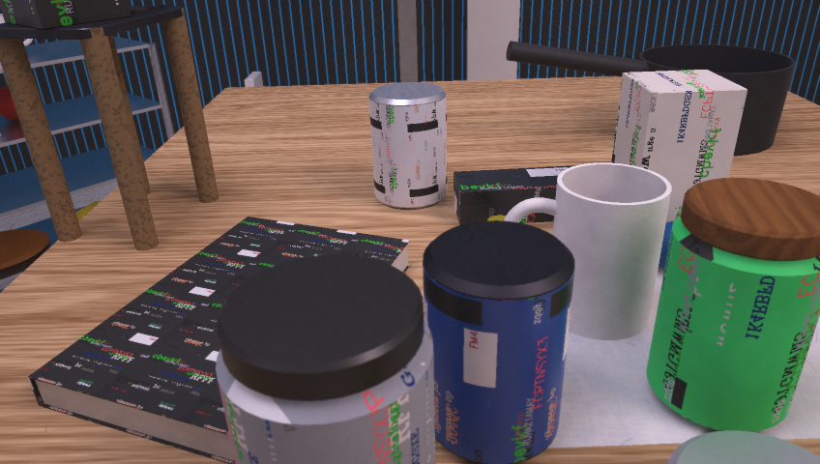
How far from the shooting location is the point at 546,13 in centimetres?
261.6

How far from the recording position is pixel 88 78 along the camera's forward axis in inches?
103.24

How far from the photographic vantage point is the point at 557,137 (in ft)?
2.586

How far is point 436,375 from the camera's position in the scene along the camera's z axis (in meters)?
0.314

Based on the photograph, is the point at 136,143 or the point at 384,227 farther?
the point at 136,143

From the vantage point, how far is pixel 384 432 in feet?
0.677

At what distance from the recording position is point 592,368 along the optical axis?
38.9 centimetres

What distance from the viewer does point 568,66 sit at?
72.1cm

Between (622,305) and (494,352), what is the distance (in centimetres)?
15.3

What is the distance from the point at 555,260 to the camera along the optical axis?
29.2 centimetres

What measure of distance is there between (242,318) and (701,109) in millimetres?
390

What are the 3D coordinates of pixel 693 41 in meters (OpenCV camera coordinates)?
(1.243, -0.836, 2.708)

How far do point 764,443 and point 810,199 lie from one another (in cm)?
12.3

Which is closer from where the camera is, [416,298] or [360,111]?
[416,298]

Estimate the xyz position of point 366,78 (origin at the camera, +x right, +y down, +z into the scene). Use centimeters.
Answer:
(-19.2, -66.8, 269.5)

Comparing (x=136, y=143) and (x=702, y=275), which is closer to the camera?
(x=702, y=275)

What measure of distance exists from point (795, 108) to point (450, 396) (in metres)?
0.803

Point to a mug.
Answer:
(608,243)
